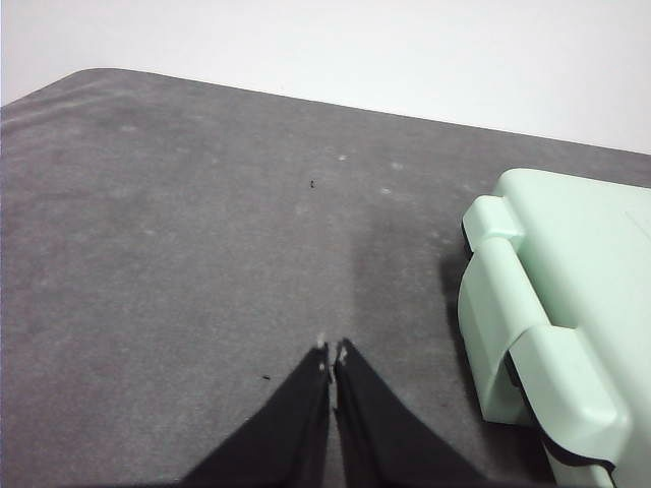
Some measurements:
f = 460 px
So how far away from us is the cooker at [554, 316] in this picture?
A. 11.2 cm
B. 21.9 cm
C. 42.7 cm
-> B. 21.9 cm
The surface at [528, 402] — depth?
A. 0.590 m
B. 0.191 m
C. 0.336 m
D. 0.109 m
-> B. 0.191 m
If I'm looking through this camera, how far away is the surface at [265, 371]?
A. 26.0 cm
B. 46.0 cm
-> A. 26.0 cm
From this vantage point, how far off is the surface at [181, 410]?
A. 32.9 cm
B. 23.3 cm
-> B. 23.3 cm
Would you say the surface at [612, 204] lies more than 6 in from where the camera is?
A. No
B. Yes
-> B. Yes
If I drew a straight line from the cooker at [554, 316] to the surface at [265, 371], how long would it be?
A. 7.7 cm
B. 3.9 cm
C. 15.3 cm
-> C. 15.3 cm
